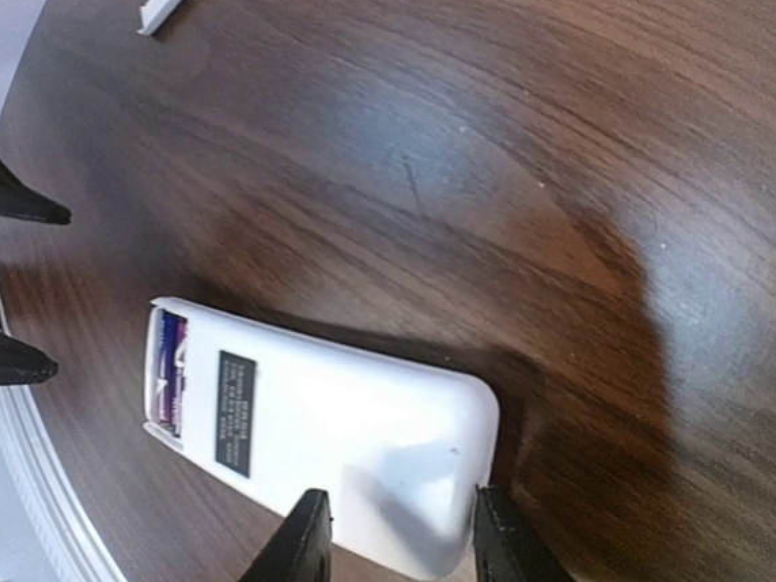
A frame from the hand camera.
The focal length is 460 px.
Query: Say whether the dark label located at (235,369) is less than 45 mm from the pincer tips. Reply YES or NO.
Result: NO
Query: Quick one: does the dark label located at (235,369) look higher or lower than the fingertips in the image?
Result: higher
